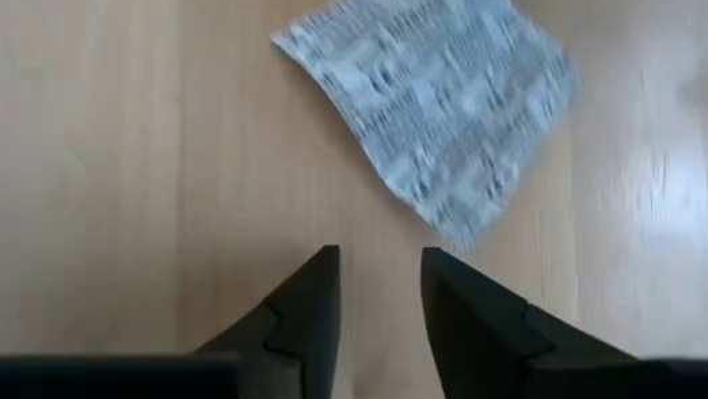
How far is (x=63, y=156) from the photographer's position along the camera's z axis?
0.095 meters

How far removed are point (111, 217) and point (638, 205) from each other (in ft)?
0.642

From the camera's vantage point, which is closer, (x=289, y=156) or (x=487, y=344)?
(x=487, y=344)

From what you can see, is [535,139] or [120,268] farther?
[535,139]

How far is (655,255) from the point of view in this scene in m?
0.190

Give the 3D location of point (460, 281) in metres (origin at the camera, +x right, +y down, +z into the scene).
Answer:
(0.020, 0.016, 0.085)

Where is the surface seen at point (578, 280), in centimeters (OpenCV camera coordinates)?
(8.4, 3.0, 16.7)

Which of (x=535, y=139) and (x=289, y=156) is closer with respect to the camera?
(x=289, y=156)

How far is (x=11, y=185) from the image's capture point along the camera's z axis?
0.090 m

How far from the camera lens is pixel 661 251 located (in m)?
0.192

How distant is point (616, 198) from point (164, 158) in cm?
17.0

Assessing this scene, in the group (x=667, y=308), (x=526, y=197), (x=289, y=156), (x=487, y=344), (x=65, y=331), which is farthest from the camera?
(x=667, y=308)

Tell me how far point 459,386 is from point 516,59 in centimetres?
12.0

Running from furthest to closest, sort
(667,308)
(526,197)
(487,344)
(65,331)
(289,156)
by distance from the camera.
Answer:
(667,308) → (526,197) → (289,156) → (65,331) → (487,344)

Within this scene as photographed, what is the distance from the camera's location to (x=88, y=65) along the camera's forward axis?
0.321ft

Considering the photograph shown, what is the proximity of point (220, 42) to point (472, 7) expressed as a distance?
88 millimetres

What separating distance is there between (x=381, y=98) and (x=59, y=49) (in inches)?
3.22

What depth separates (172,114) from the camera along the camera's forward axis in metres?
0.105

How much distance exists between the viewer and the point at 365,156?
0.422 feet

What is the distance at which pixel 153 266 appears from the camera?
102 mm

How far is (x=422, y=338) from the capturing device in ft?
0.440

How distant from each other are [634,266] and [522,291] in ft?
0.209

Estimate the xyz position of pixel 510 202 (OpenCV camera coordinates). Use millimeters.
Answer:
(54, 1, 154)
